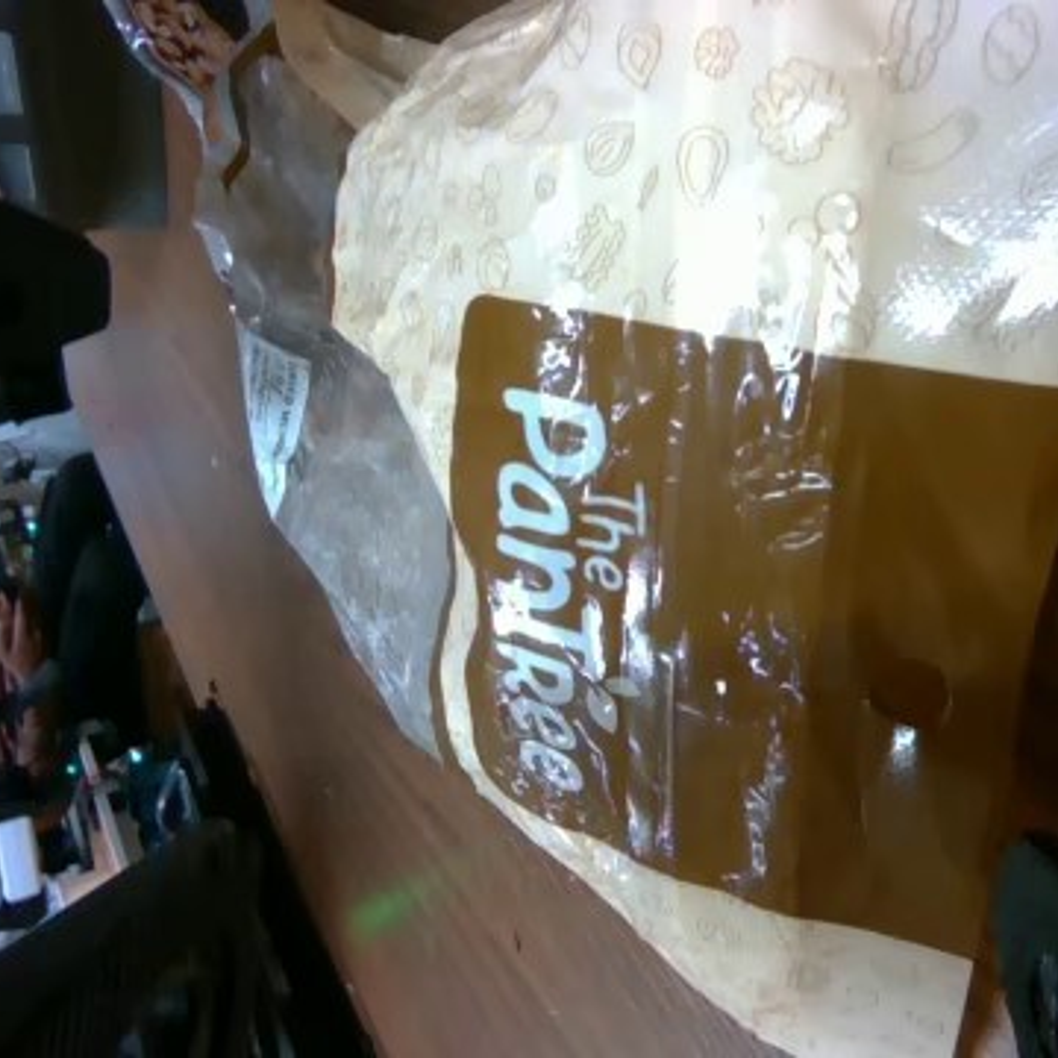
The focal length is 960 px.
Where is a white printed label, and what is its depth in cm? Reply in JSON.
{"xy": [277, 368], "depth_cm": 19.3}
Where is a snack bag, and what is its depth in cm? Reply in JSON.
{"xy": [733, 248], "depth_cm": 9.5}
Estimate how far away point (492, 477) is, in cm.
12.2
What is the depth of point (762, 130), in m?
0.092
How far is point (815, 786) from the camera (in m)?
0.105
